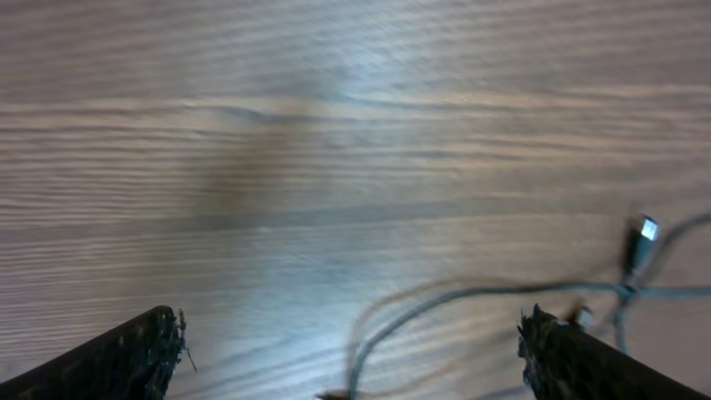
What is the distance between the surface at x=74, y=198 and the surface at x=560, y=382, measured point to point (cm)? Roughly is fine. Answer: 26
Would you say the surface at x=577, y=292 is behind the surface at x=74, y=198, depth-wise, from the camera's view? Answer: Yes
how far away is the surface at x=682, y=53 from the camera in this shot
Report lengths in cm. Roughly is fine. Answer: 24
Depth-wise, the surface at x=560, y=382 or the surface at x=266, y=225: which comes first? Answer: surface at x=560, y=382
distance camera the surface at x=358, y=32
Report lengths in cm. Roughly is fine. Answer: 22
